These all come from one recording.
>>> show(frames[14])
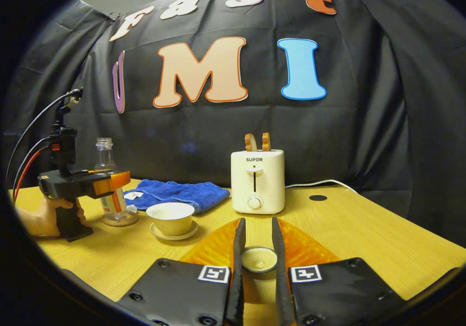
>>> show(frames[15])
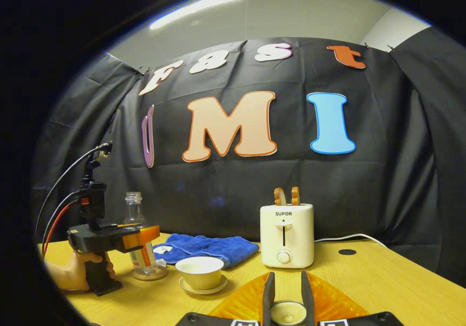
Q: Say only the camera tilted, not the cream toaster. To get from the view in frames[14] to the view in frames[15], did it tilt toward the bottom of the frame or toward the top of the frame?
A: Toward the top of the frame.
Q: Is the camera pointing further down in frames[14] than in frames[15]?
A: Yes.
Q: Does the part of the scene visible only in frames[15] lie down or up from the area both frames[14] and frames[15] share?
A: Up.
